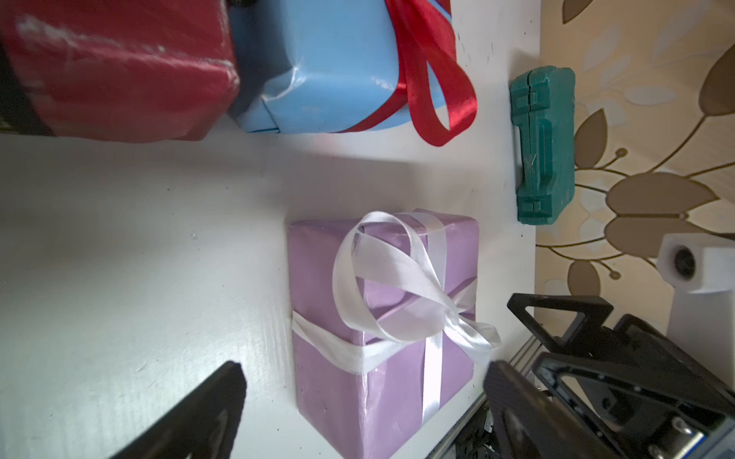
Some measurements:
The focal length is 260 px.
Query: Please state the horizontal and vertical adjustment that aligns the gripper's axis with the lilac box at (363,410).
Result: left: 0.2 cm and down: 5.7 cm
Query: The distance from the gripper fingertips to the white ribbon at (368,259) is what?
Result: 5.0 cm
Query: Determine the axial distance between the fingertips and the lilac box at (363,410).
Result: 2.1 cm
